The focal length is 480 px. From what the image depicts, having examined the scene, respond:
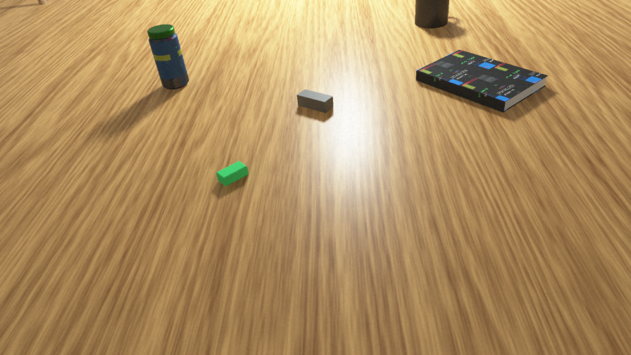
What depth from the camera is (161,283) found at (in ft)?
2.05

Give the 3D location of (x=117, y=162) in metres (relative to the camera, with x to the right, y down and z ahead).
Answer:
(-0.362, -0.028, 0.873)

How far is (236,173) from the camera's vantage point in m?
0.79

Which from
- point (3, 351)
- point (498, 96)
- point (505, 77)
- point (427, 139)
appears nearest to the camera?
point (3, 351)

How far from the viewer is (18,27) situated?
63.55 inches

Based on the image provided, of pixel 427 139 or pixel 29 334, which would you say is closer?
pixel 29 334

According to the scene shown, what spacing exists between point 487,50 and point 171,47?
72.8 centimetres

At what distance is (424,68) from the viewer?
3.357 ft

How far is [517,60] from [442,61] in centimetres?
17.8

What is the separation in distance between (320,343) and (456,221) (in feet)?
0.88

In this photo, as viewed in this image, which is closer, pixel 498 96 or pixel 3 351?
pixel 3 351

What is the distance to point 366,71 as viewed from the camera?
1.09 meters

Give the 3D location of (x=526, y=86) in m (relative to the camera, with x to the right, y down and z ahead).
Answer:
(0.406, -0.174, 0.917)

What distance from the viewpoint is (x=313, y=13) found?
1458 millimetres

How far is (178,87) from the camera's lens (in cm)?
110.2

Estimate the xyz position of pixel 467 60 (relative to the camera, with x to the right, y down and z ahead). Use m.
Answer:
(0.330, -0.255, 1.038)

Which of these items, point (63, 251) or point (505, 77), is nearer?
point (63, 251)

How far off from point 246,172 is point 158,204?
150mm

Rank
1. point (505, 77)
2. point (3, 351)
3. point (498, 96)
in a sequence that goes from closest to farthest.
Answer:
point (3, 351), point (498, 96), point (505, 77)

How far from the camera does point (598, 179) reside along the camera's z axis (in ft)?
2.34

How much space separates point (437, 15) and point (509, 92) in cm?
43.7

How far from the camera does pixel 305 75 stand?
1.10 m

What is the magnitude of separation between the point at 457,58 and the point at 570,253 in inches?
22.43
